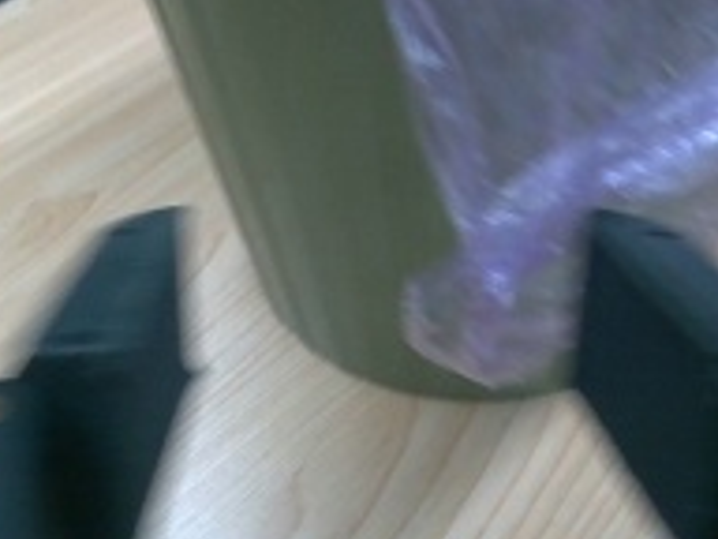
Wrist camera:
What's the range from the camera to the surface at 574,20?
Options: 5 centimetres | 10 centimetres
10 centimetres
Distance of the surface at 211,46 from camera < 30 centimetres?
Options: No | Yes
Yes
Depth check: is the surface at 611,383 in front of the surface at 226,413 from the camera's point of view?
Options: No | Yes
Yes
